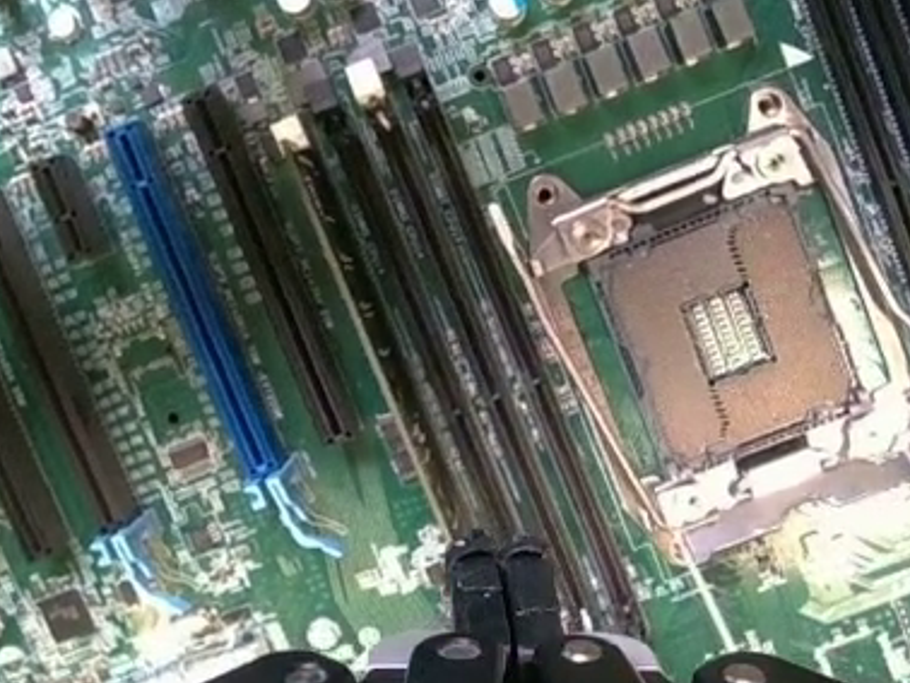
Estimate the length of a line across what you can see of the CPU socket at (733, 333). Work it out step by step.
Real span ≈ 8.4 cm
Edge pixels: (669, 171), (801, 501)
Span in the image = √((801 - 669)² + (501 - 171)²) = 355 px
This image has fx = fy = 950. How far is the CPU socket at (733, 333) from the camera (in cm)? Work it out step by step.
Depth = focal length × real span / span in the image = 950 × 8.4 / 355 = 22.5 cm
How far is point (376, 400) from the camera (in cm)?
23.5
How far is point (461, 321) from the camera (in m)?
0.227
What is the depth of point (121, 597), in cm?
24.4
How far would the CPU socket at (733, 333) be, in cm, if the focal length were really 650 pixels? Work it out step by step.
Depth = focal length × real span / span in the image = 650 × 8.4 / 355 = 15.4 cm
